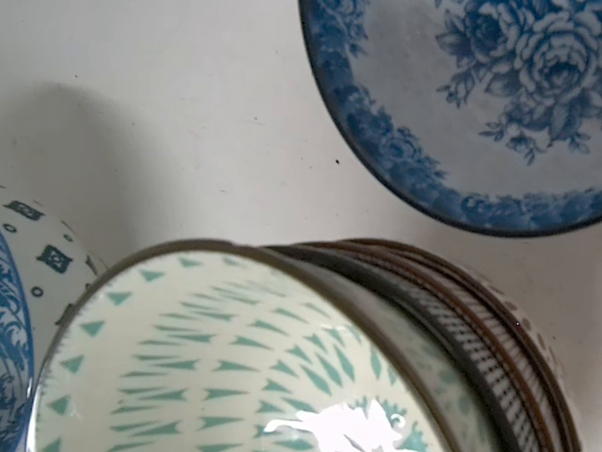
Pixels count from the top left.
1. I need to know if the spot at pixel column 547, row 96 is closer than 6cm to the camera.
Nope.
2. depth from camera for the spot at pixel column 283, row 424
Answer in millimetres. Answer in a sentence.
The spot at pixel column 283, row 424 is at a depth of 163mm.
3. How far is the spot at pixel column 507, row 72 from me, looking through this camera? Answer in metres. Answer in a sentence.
The camera is separated from the spot at pixel column 507, row 72 by 0.162m.
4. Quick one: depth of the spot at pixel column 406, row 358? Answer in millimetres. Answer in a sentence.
The spot at pixel column 406, row 358 sits 86mm from the camera.
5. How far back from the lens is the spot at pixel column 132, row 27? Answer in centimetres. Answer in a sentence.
Relative to the camera, the spot at pixel column 132, row 27 sits at a depth of 28.4cm.
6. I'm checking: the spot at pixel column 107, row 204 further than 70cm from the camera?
Nope.
